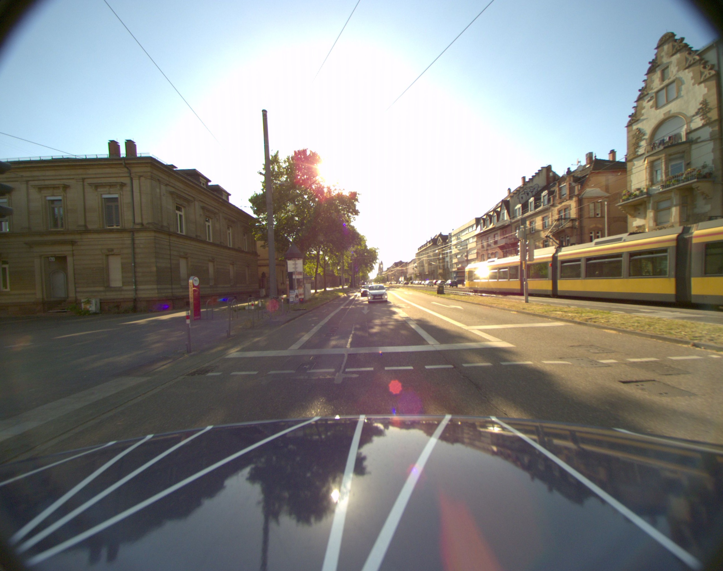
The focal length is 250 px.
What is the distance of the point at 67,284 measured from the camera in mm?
17717

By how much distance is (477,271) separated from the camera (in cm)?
2815

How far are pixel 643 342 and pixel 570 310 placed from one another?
505 centimetres

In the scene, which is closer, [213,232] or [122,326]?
[122,326]

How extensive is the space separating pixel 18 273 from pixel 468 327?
2714 cm

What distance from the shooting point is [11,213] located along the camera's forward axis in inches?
648

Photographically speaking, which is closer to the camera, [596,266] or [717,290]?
[717,290]

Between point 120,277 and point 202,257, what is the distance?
5.50 m

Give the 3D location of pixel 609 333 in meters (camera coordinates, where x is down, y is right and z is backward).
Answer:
(1.16, 6.39, -6.58)

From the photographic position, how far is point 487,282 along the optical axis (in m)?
25.7

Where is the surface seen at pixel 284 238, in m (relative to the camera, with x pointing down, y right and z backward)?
(-5.33, -8.38, -27.11)

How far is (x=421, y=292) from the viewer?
3129 centimetres

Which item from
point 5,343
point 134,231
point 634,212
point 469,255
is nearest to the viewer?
point 5,343

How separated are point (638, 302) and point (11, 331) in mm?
27965

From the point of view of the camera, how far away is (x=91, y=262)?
1636cm

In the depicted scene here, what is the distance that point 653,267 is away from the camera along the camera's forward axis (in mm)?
13103

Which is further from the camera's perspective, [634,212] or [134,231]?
[634,212]

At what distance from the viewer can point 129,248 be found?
641 inches

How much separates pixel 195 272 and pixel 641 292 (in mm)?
27247

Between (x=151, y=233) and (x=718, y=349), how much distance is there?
23.8 meters

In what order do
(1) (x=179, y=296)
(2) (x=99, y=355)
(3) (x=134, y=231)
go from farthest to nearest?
1. (1) (x=179, y=296)
2. (3) (x=134, y=231)
3. (2) (x=99, y=355)

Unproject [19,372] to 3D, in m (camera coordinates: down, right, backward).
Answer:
(1.76, -7.22, -5.33)

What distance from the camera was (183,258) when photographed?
62.6 feet
